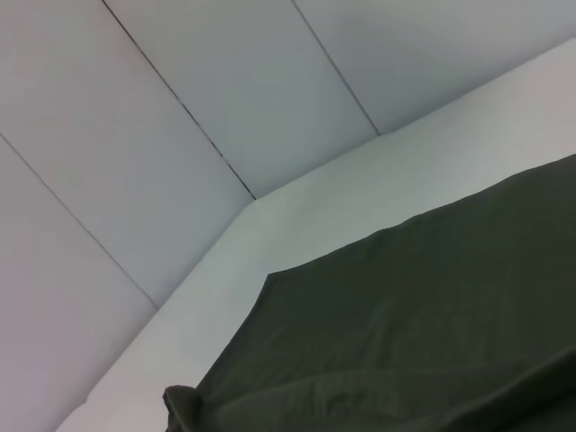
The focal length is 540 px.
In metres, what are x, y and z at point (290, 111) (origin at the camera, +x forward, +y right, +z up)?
(1.115, -0.005, 0.220)

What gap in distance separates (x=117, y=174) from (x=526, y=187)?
78.0 centimetres

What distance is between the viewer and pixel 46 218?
93.8cm

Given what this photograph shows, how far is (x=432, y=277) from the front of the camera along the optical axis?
511mm

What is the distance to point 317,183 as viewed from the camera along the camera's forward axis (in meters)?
1.071

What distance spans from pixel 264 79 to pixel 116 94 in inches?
11.82

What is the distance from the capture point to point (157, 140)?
1158mm

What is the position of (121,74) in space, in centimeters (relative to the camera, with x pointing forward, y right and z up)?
(113.2, -35.2, 29.8)

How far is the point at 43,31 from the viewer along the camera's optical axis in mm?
1024

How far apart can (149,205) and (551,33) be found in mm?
774

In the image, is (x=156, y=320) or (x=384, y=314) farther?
(x=156, y=320)

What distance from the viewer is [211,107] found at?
1197mm

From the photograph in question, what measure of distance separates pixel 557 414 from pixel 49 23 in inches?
41.84

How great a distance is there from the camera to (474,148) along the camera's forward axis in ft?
2.317

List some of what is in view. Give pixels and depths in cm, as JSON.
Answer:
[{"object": "shirt", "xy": [423, 325], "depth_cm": 45.6}]

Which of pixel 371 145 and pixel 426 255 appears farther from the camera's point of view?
pixel 371 145

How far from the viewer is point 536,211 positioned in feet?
1.607

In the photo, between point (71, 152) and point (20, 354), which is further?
point (71, 152)
